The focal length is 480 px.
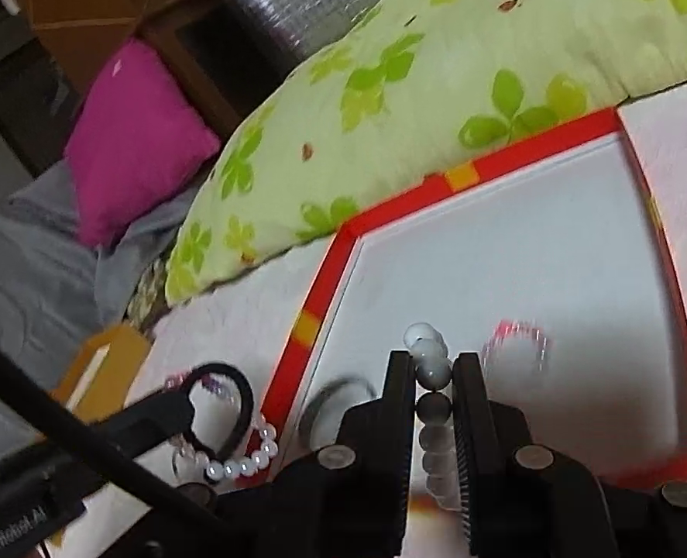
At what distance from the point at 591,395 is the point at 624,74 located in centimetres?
27.3

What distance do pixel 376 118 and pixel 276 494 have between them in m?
0.42

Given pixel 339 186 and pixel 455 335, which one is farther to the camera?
pixel 339 186

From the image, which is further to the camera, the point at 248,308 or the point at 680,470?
the point at 248,308

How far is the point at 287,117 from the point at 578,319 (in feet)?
1.40

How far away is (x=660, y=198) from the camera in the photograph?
249mm

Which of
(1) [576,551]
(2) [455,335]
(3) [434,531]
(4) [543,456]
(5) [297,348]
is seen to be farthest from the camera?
(5) [297,348]

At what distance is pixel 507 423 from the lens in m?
0.09

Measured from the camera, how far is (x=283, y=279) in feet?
1.77

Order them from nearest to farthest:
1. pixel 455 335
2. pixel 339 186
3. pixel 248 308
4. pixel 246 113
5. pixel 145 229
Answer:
1. pixel 455 335
2. pixel 339 186
3. pixel 248 308
4. pixel 145 229
5. pixel 246 113

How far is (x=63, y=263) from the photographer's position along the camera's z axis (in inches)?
34.46

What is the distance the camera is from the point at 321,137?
0.49 metres

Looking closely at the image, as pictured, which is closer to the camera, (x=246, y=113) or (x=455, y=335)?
(x=455, y=335)

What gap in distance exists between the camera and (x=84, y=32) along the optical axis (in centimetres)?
95.6

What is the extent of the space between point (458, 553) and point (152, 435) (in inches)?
5.73

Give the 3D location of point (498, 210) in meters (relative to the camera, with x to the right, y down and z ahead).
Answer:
(0.116, -0.051, 0.342)

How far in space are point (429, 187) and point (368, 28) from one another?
325mm

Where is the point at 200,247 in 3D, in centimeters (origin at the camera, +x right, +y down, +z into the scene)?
(-20.7, -4.2, 66.1)

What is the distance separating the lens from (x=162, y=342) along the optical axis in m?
0.68

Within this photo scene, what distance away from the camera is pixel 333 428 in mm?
304

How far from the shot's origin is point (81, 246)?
893 mm

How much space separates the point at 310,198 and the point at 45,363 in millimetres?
644

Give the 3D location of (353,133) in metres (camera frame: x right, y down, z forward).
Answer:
(0.008, -0.145, 0.462)
